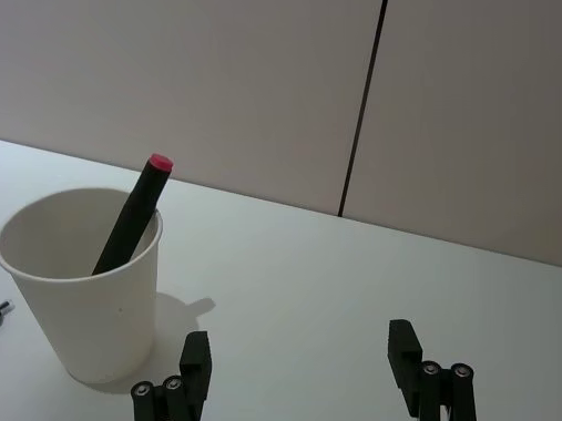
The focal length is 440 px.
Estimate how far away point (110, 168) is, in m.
0.52
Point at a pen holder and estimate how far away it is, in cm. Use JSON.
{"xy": [95, 318], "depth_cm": 26.5}
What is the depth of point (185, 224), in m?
0.46
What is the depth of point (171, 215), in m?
0.47
